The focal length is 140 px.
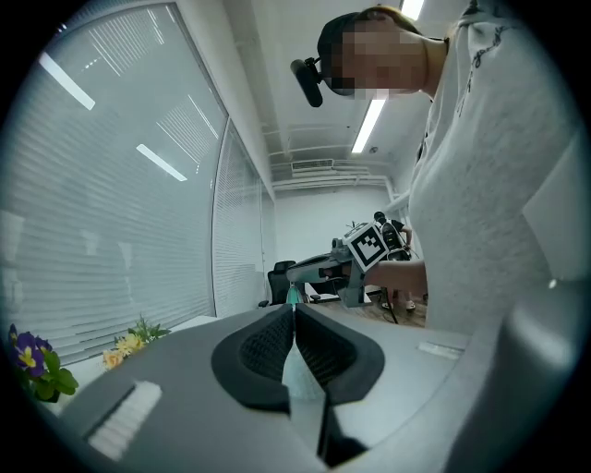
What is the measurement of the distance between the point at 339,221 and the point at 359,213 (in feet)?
1.824

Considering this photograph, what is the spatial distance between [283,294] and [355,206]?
256.4 centimetres

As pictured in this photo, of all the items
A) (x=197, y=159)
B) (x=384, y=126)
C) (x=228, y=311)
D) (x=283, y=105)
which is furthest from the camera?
(x=384, y=126)

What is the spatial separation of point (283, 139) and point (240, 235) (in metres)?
2.135

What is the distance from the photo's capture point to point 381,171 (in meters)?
3.018

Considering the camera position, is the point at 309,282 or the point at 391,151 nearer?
the point at 309,282

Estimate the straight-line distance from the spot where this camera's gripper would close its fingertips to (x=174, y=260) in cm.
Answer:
65.8

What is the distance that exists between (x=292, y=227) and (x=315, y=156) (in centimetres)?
171.0

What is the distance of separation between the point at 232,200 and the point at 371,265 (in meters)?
1.131

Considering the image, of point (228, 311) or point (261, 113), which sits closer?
point (228, 311)

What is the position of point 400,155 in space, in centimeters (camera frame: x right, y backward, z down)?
(240.0, -249.6, -182.3)

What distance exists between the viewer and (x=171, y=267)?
0.465 meters

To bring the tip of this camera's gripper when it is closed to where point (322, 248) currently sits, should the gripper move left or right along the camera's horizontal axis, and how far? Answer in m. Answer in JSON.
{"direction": "right", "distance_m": 0.561}

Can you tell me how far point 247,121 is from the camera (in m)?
1.428

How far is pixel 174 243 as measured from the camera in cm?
49.5

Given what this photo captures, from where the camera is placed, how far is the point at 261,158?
2.084 meters

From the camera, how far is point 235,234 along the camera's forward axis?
1.088 meters

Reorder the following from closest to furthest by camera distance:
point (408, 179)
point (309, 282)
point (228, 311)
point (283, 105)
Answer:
point (309, 282) → point (228, 311) → point (283, 105) → point (408, 179)

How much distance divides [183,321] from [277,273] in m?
1.373

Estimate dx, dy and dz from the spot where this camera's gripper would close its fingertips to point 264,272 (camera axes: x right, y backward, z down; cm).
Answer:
(-42.4, -168.1, 44.4)

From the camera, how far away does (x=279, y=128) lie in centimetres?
208.7

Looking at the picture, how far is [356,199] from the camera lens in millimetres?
3179

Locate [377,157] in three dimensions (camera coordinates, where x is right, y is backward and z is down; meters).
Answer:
(1.959, -2.819, -1.865)

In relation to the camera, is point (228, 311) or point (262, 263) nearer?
point (228, 311)

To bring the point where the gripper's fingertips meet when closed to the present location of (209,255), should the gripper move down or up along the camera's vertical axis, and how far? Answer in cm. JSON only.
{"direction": "down", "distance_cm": 6.7}

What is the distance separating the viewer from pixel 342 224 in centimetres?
302.8

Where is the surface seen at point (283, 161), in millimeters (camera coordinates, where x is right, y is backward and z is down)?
(-290, -2926, -1669)
